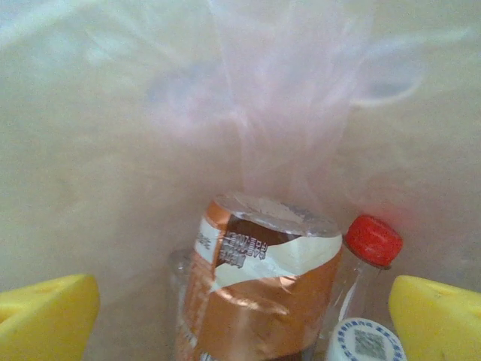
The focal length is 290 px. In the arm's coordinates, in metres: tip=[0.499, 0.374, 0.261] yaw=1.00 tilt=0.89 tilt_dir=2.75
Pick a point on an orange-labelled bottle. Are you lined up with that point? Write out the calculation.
Orange-labelled bottle: pixel (263, 293)
Going straight down, the gripper lands at: (249, 290)
Offset right in the picture ≈ 0.005 m
Offset up in the picture ≈ -0.002 m
Picture right, in the arm's axes = (cos(yaw), sin(yaw)) = (cos(1.00), sin(1.00)) = (0.540, 0.841)
Picture up, in the arm's axes = (-sin(yaw), cos(yaw)) = (-0.841, 0.540)
Move = offset right × picture right + offset up × picture up = 0.005 × (0.540, 0.841) + (-0.002) × (-0.841, 0.540) = (0.004, 0.003) m
Goal = tip + move = (0.499, 0.374) + (0.004, 0.003) = (0.503, 0.377) m
Length of the move = √(0.004² + 0.003²) = 0.005 m
Lined up (within 0.02 m)? 0.005 < 0.02, so yes
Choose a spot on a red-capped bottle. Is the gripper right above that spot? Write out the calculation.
Red-capped bottle: pixel (373, 242)
Going straight down, the gripper lands at: (249, 290)
Offset right in the picture ≈ 0.059 m
Offset up in the picture ≈ 0.028 m
Picture right, in the arm's axes = (cos(yaw), sin(yaw)) = (cos(1.00), sin(1.00)) = (0.540, 0.841)
Picture up, in the arm's axes = (-sin(yaw), cos(yaw)) = (-0.841, 0.540)
Move = offset right × picture right + offset up × picture up = 0.059 × (0.540, 0.841) + 0.028 × (-0.841, 0.540) = (0.008, 0.065) m
Goal = tip + move = (0.499, 0.374) + (0.008, 0.065) = (0.507, 0.439) m
Length of the move = √(0.008² + 0.065²) = 0.065 m
Lined up (within 0.02 m)? 0.065 ≥ 0.02, so no
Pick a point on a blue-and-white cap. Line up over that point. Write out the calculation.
Blue-and-white cap: pixel (368, 342)
Going straight down, the gripper lands at: (249, 290)
Offset right in the picture ≈ 0.041 m
Offset up in the picture ≈ -0.019 m
Picture right, in the arm's axes = (cos(yaw), sin(yaw)) = (cos(1.00), sin(1.00)) = (0.540, 0.841)
Picture up, in the arm's axes = (-sin(yaw), cos(yaw)) = (-0.841, 0.540)
Move = offset right × picture right + offset up × picture up = 0.041 × (0.540, 0.841) + (-0.019) × (-0.841, 0.540) = (0.038, 0.024) m
Goal = tip + move = (0.499, 0.374) + (0.038, 0.024) = (0.537, 0.398) m
Length of the move = √(0.038² + 0.024²) = 0.045 m
Lined up to begin with (within 0.02 m)? 0.045 ≥ 0.02, so no
